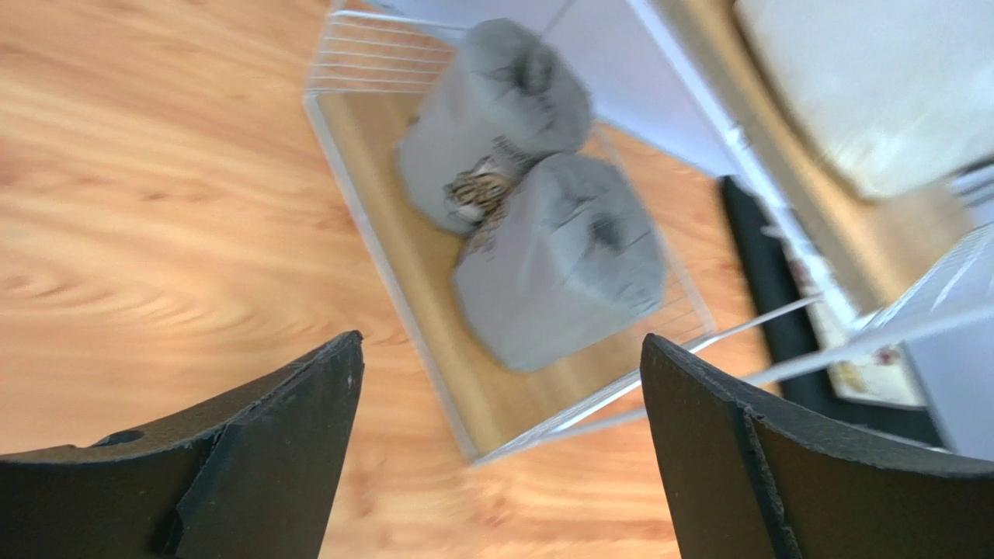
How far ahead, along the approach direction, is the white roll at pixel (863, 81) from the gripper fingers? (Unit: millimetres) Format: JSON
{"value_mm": 71}
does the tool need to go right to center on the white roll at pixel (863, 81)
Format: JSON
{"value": true}
